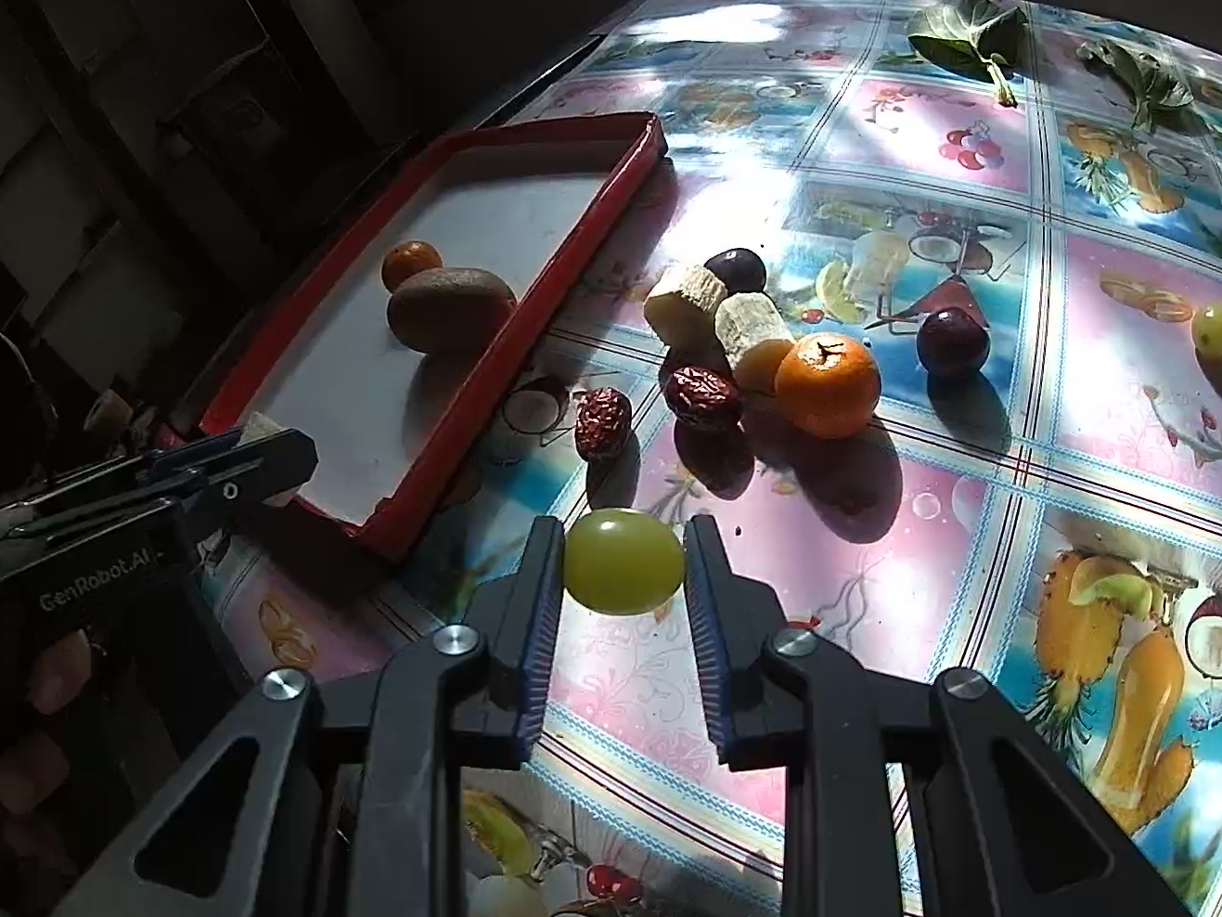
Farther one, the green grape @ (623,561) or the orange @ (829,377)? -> The farther one is the orange.
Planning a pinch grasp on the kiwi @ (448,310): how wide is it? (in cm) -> Around 3.9 centimetres, I'd say.
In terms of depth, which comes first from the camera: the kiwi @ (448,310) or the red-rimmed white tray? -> The kiwi, by the look of it.
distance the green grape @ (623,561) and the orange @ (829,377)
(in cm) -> That's roughly 9.6 centimetres.
